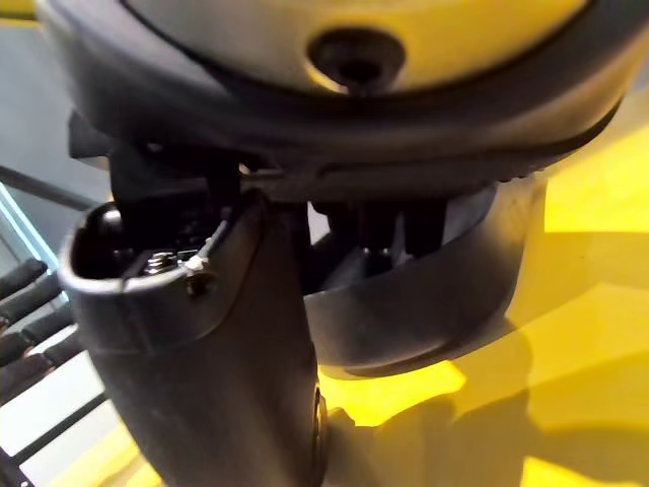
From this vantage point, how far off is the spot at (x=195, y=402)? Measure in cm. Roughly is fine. Around 5 centimeters
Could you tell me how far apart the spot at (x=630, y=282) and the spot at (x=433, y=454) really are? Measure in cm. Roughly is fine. Around 8 centimeters
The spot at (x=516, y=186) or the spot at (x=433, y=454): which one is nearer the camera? The spot at (x=433, y=454)
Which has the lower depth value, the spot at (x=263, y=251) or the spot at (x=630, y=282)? The spot at (x=263, y=251)
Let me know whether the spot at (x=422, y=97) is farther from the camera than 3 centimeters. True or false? True
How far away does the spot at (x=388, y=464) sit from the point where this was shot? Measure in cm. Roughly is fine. Around 10 centimeters
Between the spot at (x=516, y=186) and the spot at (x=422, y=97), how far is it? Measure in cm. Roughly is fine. Around 9 centimeters
